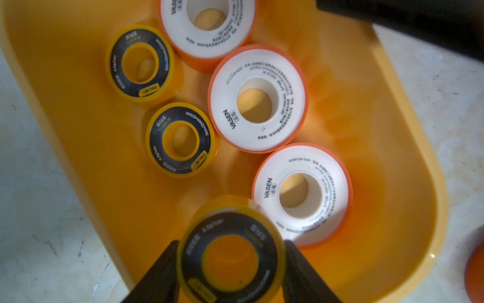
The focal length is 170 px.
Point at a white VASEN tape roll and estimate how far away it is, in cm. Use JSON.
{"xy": [305, 223], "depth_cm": 12.1}
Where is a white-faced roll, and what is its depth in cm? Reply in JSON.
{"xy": [202, 46], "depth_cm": 12.1}
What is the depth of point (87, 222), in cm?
15.6
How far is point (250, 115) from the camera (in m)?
0.14
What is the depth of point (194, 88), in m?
0.14
